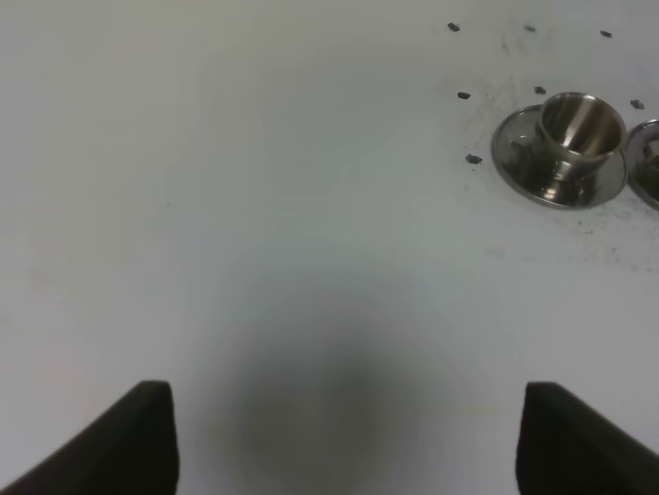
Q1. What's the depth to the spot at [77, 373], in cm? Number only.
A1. 33.6

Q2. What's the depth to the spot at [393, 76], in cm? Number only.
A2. 47.1

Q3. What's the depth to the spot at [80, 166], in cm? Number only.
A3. 40.8

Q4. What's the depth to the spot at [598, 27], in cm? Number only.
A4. 52.4

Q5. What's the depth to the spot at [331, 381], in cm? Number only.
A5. 34.3

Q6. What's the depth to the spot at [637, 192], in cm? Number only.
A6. 43.0

